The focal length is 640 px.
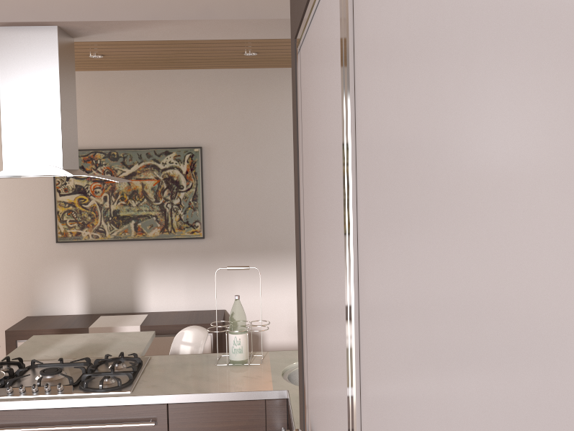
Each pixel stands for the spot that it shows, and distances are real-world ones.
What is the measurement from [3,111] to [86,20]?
1.70ft

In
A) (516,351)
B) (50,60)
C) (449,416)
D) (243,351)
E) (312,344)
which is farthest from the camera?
(243,351)

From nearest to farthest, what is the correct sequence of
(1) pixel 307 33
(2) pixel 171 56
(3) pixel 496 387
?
(3) pixel 496 387 → (1) pixel 307 33 → (2) pixel 171 56

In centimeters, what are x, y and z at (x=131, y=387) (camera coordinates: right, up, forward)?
(-65, -72, 269)

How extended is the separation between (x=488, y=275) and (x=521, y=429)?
6 centimetres

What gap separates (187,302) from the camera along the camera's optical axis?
562 cm

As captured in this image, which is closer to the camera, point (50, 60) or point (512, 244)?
point (512, 244)

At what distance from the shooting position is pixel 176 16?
8.49ft

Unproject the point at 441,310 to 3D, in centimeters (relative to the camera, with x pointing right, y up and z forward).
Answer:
(8, -5, 34)

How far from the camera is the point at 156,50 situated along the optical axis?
4.62 metres

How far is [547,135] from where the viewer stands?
211 mm

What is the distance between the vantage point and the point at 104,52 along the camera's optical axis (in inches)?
182

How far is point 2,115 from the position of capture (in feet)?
8.69

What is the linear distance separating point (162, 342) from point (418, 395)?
4905 mm

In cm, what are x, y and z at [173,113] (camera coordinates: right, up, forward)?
(-99, 88, 550)

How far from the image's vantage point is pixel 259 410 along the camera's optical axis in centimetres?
264

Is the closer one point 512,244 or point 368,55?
point 512,244

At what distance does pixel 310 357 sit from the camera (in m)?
1.13

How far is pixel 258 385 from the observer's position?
2710mm

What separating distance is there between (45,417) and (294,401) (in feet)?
3.32

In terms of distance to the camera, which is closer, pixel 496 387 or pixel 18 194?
pixel 496 387

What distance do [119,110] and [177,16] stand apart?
3.05m

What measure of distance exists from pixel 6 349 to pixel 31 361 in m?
2.29
